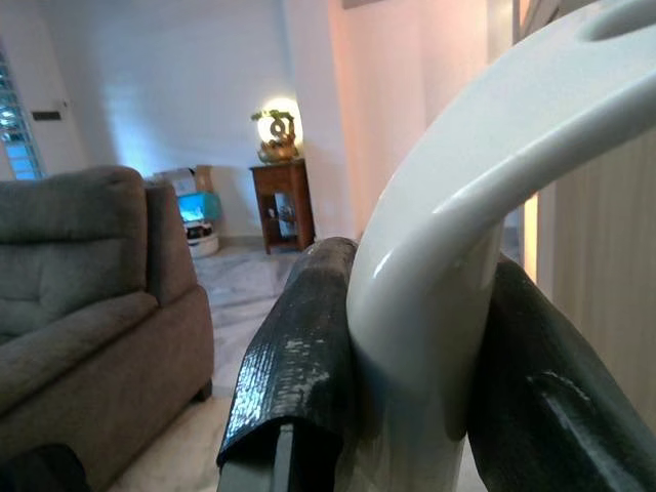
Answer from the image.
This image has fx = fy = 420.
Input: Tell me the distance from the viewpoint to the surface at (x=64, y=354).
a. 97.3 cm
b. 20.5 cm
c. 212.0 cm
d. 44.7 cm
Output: a
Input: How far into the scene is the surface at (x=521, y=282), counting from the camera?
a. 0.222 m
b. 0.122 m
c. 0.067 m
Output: c
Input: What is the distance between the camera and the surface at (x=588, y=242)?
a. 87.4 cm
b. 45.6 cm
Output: a
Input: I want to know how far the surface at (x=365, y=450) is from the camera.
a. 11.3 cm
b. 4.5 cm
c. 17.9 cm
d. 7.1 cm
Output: d
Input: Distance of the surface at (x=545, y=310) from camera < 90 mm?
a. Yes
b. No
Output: a
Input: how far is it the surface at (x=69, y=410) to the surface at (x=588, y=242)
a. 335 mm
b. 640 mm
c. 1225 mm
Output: c
